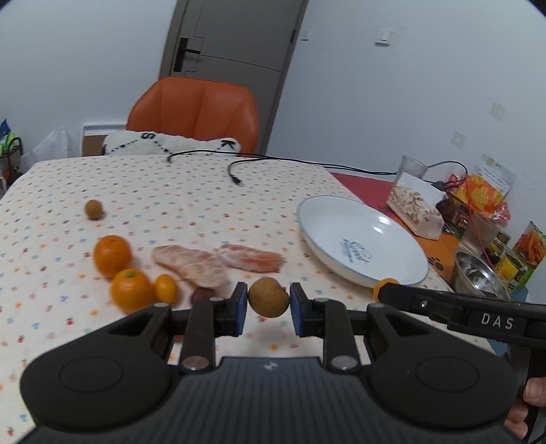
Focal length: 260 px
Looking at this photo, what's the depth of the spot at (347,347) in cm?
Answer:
6.8 centimetres
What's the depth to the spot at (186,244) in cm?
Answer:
28.5 centimetres
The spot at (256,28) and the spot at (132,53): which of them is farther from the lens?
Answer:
The spot at (256,28)
